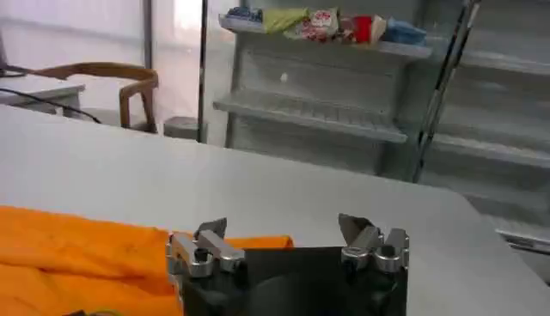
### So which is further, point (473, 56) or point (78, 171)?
Point (473, 56)

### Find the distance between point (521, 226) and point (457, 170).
About 1.2ft

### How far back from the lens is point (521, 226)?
About 4.3ft

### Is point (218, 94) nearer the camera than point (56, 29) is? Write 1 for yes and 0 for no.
1

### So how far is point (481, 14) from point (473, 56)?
About 0.6ft

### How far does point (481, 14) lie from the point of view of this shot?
About 3.6ft

